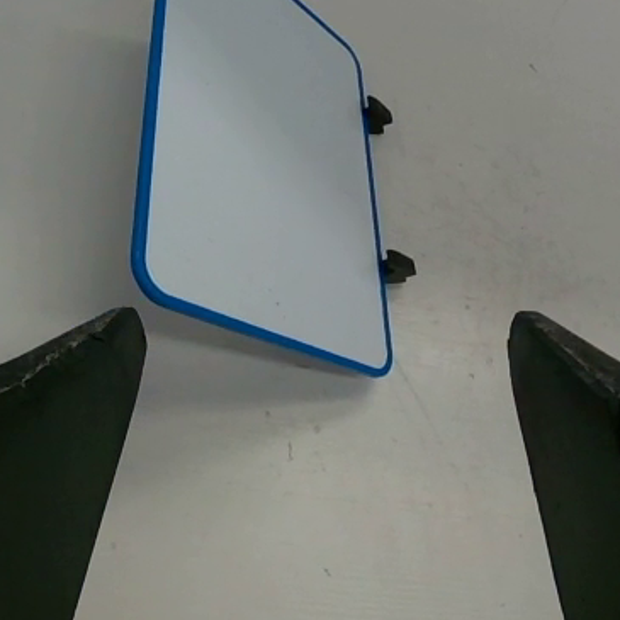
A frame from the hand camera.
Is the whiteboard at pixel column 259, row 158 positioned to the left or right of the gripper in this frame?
left
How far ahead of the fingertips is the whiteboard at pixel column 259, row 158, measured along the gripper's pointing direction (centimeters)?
22.6 cm
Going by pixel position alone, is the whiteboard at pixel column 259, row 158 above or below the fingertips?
above
